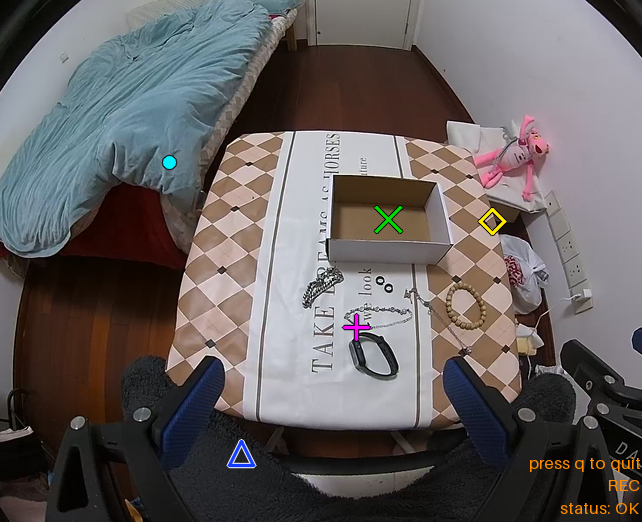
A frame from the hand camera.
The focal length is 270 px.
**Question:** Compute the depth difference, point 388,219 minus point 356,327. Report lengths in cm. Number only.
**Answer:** 7.5

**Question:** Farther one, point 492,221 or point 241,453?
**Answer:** point 492,221

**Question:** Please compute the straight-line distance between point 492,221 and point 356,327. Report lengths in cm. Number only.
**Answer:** 34.8

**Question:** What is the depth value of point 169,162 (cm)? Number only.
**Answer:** 43.7

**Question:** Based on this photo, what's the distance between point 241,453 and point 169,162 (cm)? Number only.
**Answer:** 51.6

